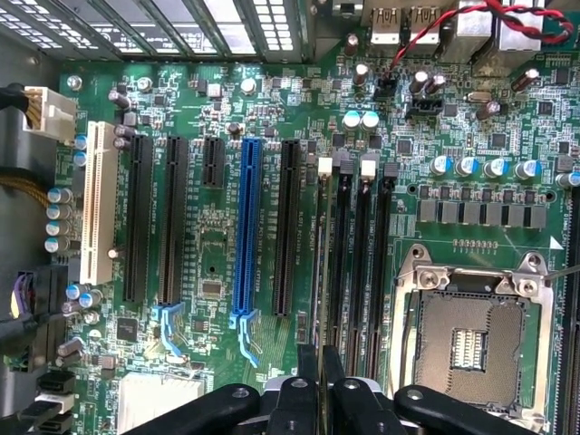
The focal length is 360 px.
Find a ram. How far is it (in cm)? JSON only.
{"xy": [316, 272], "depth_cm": 18.8}
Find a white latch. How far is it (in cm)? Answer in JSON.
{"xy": [324, 166], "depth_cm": 16.9}
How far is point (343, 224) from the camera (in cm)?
18.4
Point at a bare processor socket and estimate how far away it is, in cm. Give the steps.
Position in the image: (467, 340)
Opposite edges: (392, 330), (549, 341)
Size in pixels = sqrt((549 - 392)^2 + (341 - 330)^2) = 157 px
Actual size: about 7.7 cm
Depth = focal length * actual size / size in pixels = 360 * 7.7 / 157 = 17.7 cm
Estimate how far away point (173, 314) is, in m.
0.189
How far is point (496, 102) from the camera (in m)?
0.168
